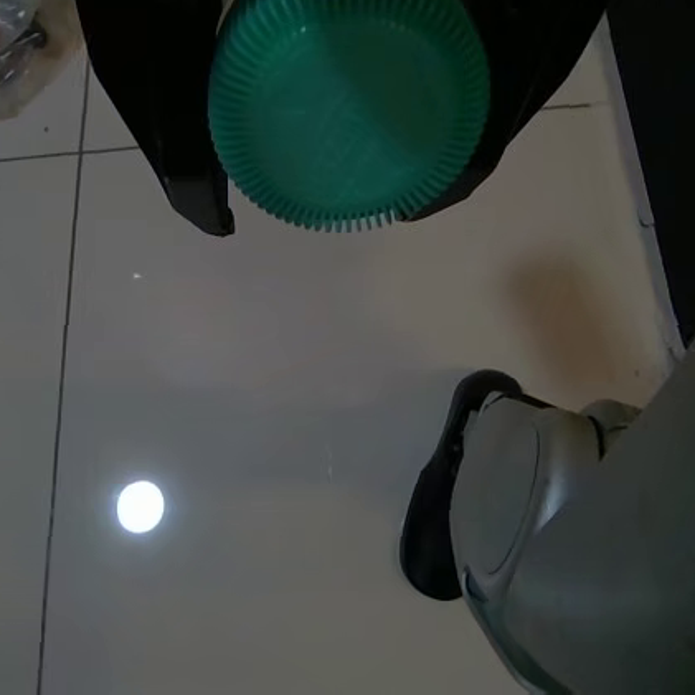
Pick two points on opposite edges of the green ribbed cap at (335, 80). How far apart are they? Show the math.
Actual size ≈ 3.0 cm
Edges: (210, 80), (489, 80)
Apparent size = 489 - 210 = 279 px
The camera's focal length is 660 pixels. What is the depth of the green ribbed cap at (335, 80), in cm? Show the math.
Distance from the camera = focal length · actual size / apparent size = 660 · 3.0 / 279 = 7.1 cm
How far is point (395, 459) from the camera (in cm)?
51.4
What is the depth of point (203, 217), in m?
0.090
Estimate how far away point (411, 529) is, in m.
0.488
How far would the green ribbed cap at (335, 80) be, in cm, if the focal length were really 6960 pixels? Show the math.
Distance from the camera = focal length · actual size / apparent size = 6960 · 3.0 / 279 = 74.8 cm
